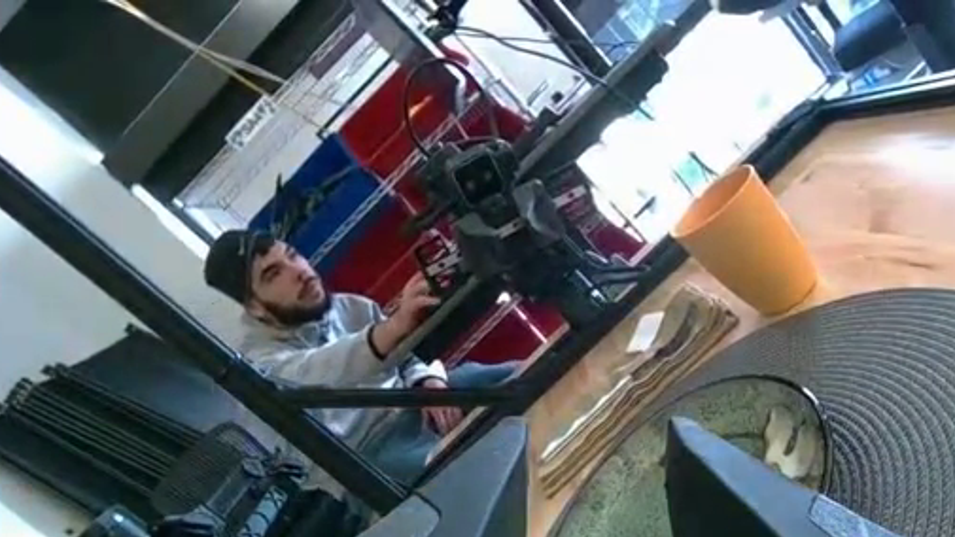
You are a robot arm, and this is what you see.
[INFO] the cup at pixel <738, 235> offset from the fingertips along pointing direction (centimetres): 35.1
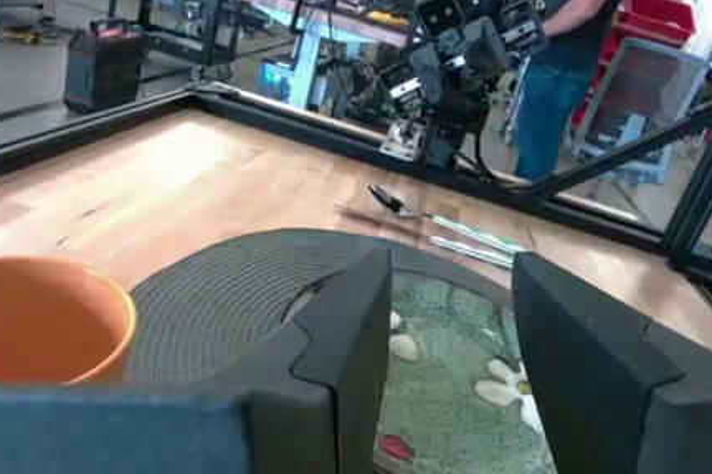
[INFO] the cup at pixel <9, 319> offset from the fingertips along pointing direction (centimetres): 7.8
